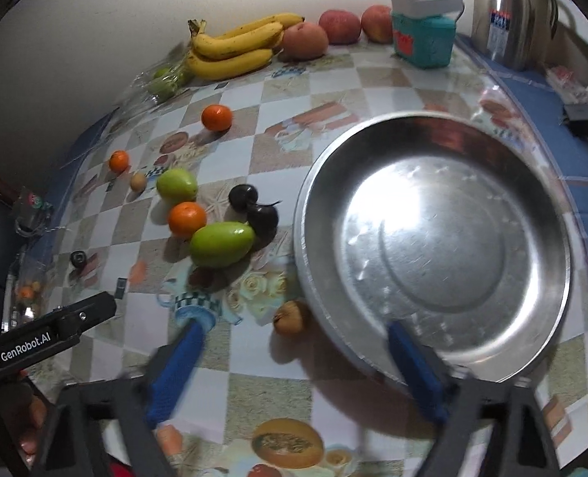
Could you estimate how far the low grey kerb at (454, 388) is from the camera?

Not in the image

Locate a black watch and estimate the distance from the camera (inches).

No black watch in this image

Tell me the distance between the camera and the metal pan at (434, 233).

7.0 in

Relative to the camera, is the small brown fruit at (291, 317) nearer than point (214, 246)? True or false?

True

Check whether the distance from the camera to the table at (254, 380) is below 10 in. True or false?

True

